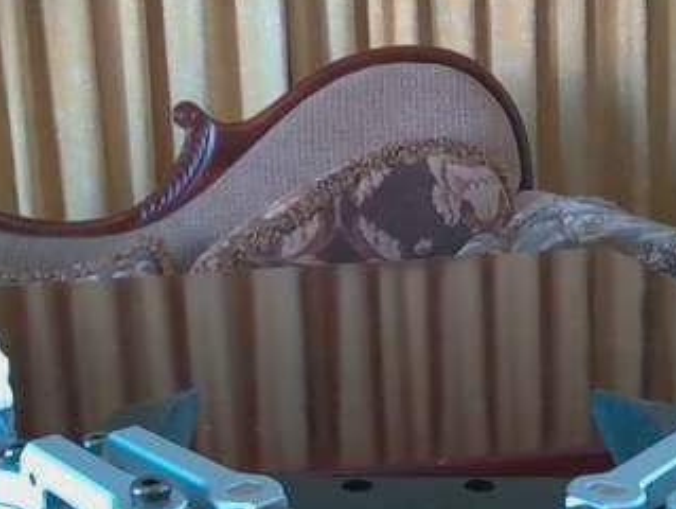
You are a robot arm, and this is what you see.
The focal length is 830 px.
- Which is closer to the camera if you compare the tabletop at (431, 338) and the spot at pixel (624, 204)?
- the tabletop at (431, 338)
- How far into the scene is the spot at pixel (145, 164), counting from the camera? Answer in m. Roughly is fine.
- 2.47 meters
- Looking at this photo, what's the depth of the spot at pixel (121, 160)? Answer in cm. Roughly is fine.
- 247 centimeters
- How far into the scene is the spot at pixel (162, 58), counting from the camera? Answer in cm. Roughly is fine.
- 244 centimeters
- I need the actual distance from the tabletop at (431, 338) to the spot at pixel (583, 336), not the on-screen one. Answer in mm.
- 101 millimeters
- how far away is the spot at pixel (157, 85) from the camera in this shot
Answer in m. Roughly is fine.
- 2.45 meters
